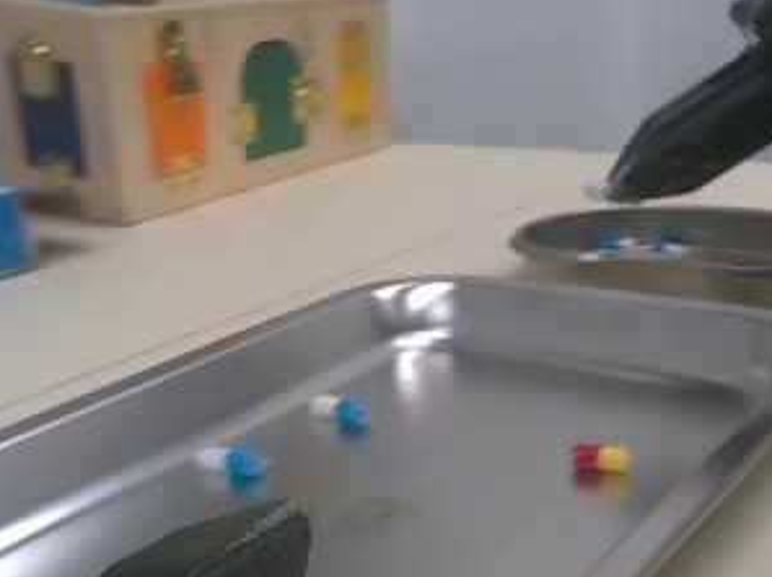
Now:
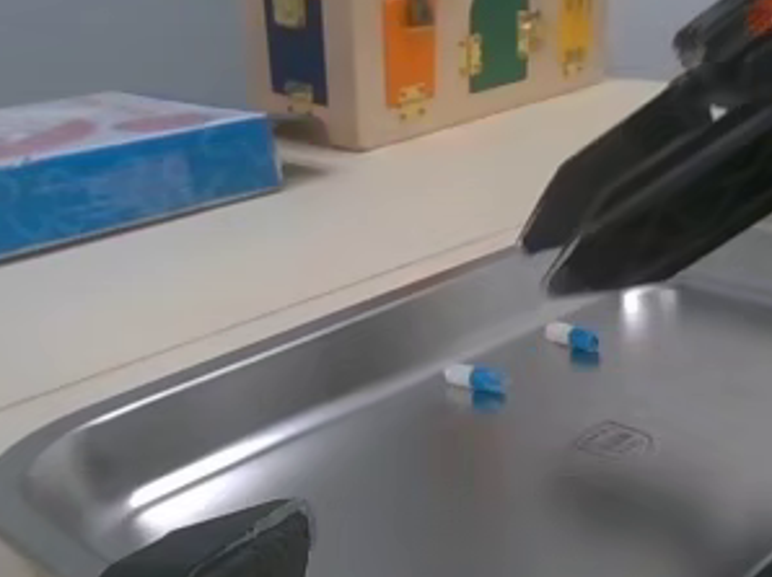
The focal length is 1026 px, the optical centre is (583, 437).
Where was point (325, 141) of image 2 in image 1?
[84, 215]
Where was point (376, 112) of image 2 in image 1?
[143, 183]
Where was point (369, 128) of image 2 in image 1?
[136, 200]
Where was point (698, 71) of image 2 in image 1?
moved
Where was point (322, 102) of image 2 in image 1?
[81, 174]
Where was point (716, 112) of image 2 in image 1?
moved
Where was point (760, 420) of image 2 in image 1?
[532, 482]
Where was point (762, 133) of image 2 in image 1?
moved
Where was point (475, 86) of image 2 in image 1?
[252, 154]
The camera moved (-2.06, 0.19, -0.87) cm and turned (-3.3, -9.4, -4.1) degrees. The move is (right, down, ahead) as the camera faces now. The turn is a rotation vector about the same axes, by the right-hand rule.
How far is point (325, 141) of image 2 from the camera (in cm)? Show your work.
Match in image 1: (84, 215)
Lens distortion: small
Without the rotation = (84, 215) rotated by (3.3, 9.4, 4.1) degrees = (291, 140)
Parallax in x = 291 − 325 = -34 px
Pixels from centre = 291 − 583 = -292 px
Depth = (focal length × move right − pixels from centre × move ahead) ÷ parallax = (1026 × (-2.06) − (-292) × (-0.87)) ÷ (-34) = (-2113.56 − 254.04) ÷ (-34) = -2367.6 ÷ (-34) = 69.6 cm
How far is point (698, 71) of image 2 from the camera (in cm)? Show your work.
Match in image 1: it moved, so can't triangulate
Depth ≈ 28.3 cm
